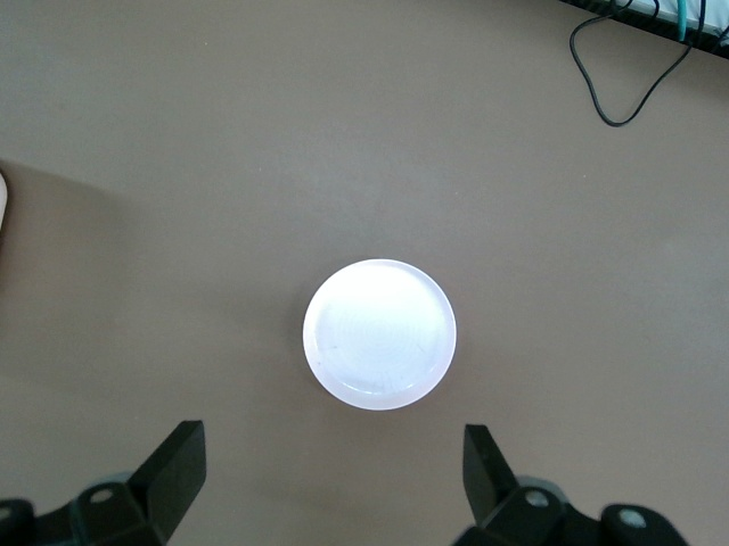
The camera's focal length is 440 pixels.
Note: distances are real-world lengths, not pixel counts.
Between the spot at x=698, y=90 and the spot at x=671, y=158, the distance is 87 millimeters.
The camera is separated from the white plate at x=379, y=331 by 546 millimeters.
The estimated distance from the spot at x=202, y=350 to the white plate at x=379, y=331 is 223 millimeters.
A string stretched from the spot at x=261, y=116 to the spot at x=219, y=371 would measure 318 millimeters.
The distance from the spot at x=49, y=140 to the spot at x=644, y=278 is 751 millimeters.
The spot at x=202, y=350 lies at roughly 549 millimeters from the camera.
